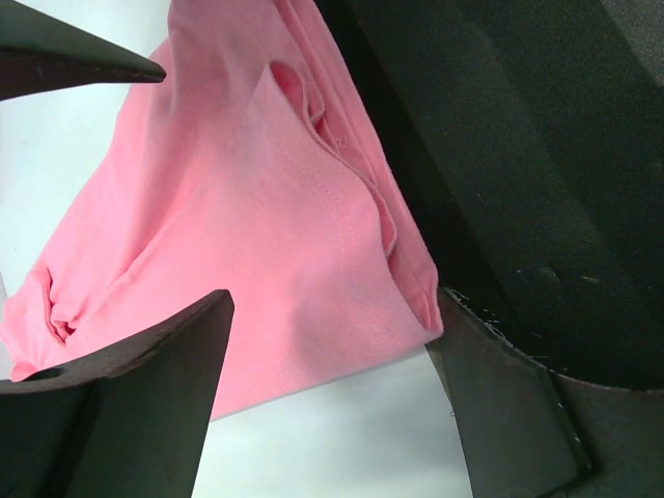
The estimated depth of the spot at pixel (x=343, y=174) from the camera is 14.7 cm.
Seen from the camera, of the spot at pixel (x=451, y=415) and the spot at pixel (x=469, y=364) the further one is the spot at pixel (x=451, y=415).
The photo places the spot at pixel (x=442, y=462) at a depth of 15.6 cm.
The camera's distance to the spot at pixel (x=303, y=180) comes out to 15.9 cm.
The photo places the spot at pixel (x=645, y=355) at a depth of 10.5 cm.
In this image, the depth of the spot at pixel (x=204, y=121) is roughly 19.6 cm.
